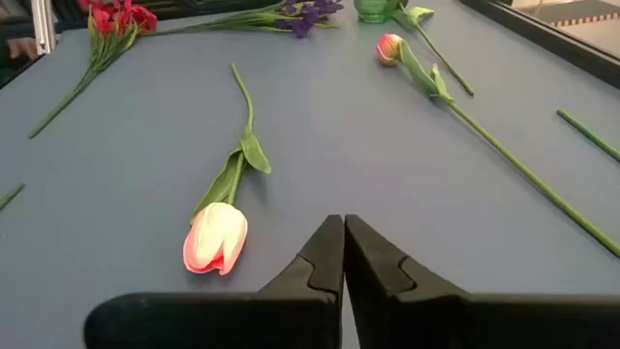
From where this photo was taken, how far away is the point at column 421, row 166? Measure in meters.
0.256 m from the camera.

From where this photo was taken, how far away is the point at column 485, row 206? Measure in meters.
0.219 m from the camera.

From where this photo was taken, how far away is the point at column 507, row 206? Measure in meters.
0.218 m from the camera.

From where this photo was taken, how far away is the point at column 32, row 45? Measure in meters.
0.571 m from the camera.

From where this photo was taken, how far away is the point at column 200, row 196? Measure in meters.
0.250 m from the camera.

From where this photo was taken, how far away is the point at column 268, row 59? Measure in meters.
0.438 m from the camera.

